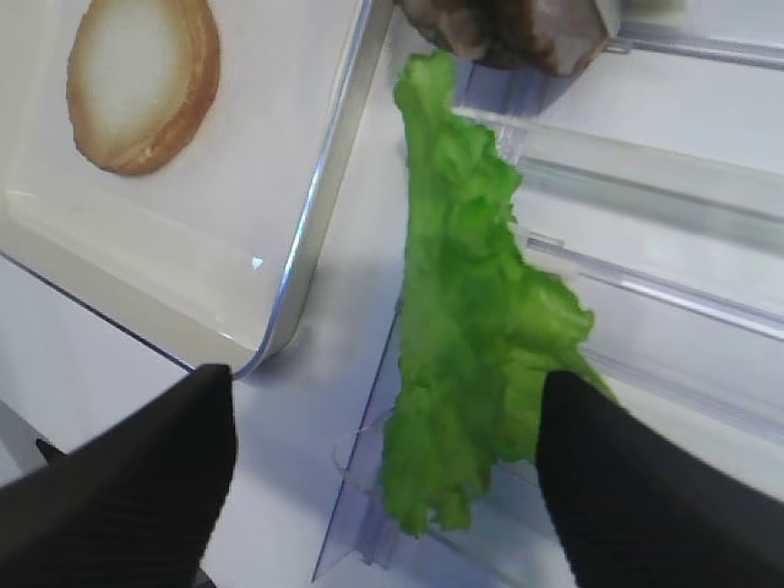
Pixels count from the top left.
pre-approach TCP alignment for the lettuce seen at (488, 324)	19 mm right and 15 mm up
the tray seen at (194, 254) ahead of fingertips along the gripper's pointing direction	162 mm
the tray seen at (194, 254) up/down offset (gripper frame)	26 mm down
